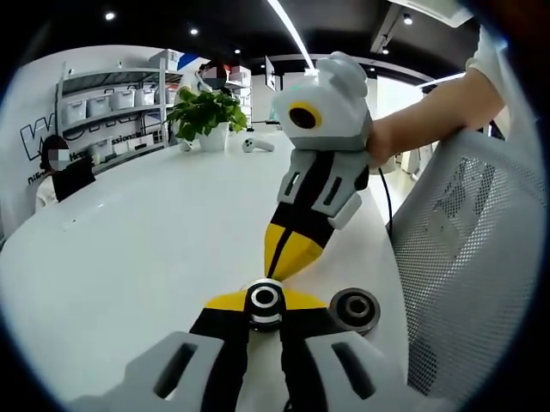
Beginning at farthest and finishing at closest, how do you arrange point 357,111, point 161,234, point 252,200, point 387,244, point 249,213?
point 252,200
point 249,213
point 161,234
point 387,244
point 357,111

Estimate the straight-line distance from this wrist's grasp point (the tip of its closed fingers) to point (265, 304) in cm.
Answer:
1.2

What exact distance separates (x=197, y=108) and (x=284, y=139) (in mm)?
587

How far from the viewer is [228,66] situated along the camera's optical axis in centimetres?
359.7

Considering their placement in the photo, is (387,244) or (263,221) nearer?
(387,244)

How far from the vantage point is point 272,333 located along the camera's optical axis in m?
0.111

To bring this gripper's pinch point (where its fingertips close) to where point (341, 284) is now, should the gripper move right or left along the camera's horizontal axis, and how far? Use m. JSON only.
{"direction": "right", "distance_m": 0.062}

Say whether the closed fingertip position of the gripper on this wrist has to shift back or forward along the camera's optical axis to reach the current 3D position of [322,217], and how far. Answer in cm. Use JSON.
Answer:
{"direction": "forward", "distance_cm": 2.4}

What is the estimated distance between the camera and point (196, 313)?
0.123 m

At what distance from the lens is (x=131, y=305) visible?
0.116 meters

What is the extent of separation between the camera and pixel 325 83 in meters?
0.104

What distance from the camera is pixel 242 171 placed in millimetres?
464

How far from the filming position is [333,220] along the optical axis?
0.443ft

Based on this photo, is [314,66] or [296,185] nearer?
[296,185]

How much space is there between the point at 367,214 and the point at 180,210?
30.6 cm

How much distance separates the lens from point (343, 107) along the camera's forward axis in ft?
0.356

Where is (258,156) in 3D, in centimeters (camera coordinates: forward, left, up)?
(62.1, 4.5, 18.3)

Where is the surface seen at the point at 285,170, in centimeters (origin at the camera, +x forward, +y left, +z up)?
(46.6, -3.8, 10.0)

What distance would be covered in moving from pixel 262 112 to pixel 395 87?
4406 mm

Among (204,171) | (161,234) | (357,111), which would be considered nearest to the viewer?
(357,111)

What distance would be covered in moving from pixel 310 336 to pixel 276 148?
0.784 metres

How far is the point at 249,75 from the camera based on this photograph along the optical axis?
401.8 centimetres

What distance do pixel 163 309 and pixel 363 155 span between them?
8.73 inches

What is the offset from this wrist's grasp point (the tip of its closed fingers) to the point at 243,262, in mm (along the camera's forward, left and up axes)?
(65, 32, 3)

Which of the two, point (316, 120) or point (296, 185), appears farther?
point (296, 185)

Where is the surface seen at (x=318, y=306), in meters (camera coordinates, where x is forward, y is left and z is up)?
(0.087, -0.026, -0.054)

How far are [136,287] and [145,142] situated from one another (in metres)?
2.675
